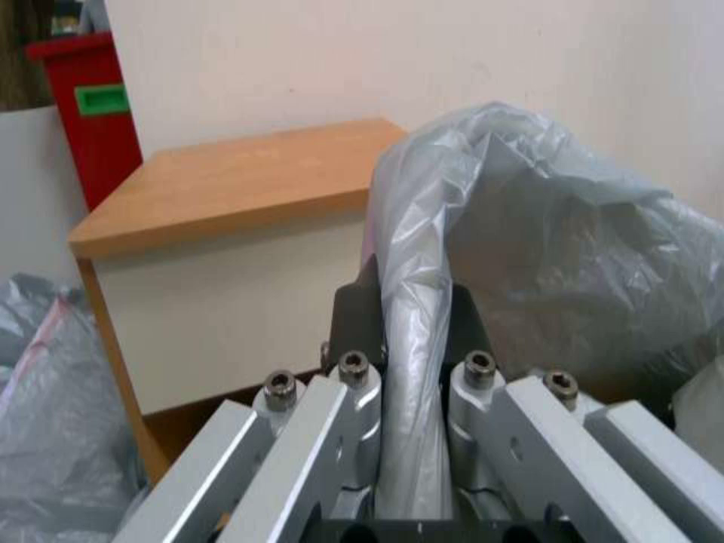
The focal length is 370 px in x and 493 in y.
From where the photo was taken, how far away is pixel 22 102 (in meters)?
0.836

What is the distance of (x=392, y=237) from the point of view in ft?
0.375

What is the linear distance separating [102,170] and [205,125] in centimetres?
28.2

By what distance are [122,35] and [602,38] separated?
906 millimetres

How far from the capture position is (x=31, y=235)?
807mm

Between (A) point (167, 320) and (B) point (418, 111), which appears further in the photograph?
(B) point (418, 111)

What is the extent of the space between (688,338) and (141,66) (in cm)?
70.8

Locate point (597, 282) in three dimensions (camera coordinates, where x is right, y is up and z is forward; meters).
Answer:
(0.108, -0.004, 0.168)

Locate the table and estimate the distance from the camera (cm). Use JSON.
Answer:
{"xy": [240, 173], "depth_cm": 44.8}

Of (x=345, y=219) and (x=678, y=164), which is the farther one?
(x=678, y=164)

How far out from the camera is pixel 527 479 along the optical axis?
76mm

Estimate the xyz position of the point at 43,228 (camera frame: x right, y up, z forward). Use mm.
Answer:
(-708, 69, 810)

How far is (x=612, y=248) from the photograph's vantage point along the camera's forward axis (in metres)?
0.159

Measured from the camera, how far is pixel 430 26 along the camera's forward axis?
676 millimetres

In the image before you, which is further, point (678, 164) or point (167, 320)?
point (678, 164)

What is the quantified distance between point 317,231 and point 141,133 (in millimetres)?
426

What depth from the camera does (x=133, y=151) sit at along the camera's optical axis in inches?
29.33

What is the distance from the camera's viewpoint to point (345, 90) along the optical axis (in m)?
0.673
